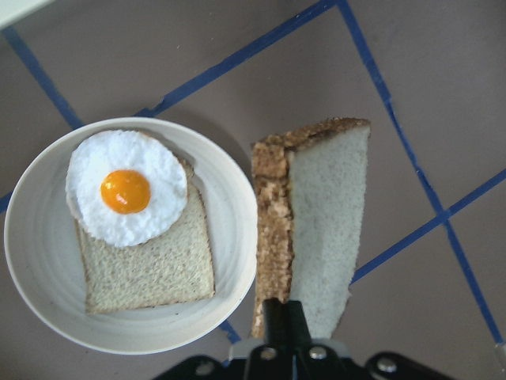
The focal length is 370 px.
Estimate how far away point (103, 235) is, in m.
0.288
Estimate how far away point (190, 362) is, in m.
0.106
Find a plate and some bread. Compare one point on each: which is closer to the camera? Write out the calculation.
Plate: pixel (43, 253), depth ≈ 29.7 cm
Bread: pixel (308, 169), depth ≈ 15.0 cm
Compare the depths: 15.0 < 29.7
Closer to the camera: bread
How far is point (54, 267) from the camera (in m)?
0.303
